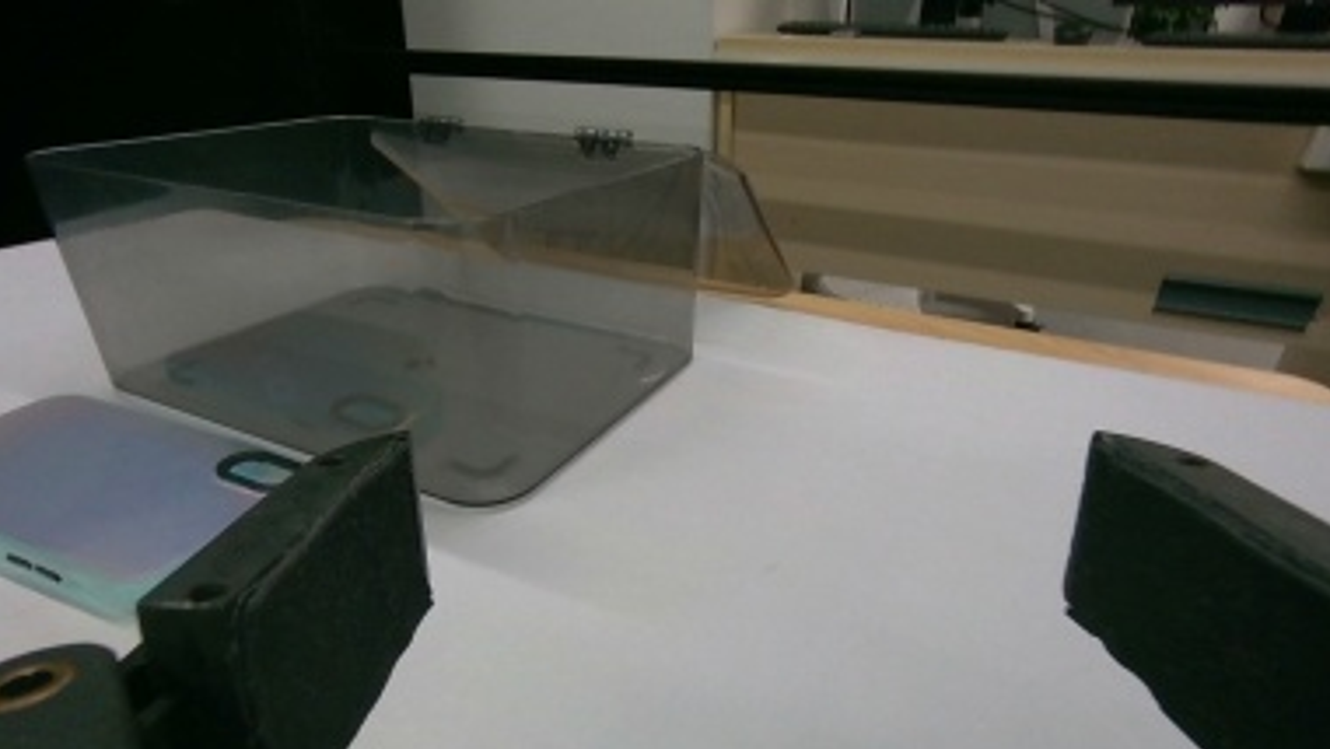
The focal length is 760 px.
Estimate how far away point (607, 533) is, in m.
0.249
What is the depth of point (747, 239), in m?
0.424
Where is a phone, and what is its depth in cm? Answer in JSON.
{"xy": [96, 488], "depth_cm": 26.4}
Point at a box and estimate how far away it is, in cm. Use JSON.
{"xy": [372, 278], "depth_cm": 22.9}
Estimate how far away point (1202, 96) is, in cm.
87.1
